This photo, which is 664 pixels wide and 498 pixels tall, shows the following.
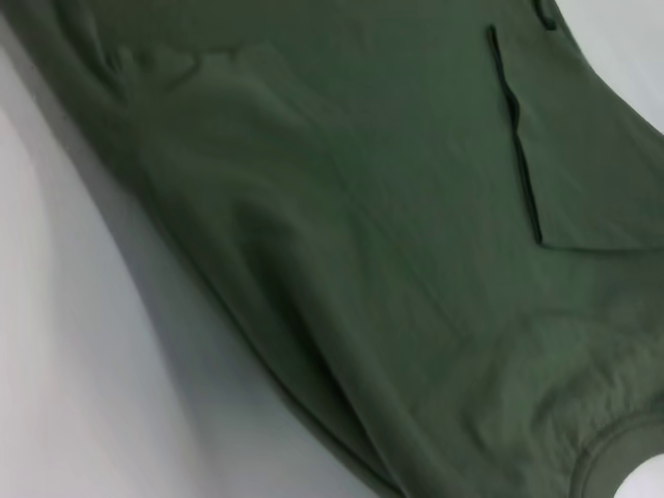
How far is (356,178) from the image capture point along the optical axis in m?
0.333

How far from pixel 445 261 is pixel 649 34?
0.492 metres

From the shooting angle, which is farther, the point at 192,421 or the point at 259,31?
the point at 259,31

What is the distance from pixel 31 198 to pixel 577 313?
0.316 metres

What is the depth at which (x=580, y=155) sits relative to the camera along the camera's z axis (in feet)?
1.568

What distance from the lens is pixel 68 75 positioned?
25.2 cm

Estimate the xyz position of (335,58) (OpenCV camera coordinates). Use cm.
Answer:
(0.6, -11.0, 36.0)

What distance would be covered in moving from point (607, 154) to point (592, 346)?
178mm

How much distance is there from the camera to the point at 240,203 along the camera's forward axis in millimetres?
272

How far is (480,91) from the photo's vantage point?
0.438 meters

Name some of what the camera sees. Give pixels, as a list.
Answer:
- cloth (363,260)

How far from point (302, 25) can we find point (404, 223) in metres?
0.124

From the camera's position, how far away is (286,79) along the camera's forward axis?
1.084 feet

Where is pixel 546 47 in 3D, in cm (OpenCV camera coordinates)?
(17.5, -16.3, 50.4)

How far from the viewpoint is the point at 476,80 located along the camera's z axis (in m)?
0.441

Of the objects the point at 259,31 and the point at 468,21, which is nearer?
the point at 259,31

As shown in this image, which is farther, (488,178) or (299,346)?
(488,178)

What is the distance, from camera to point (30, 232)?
0.740ft
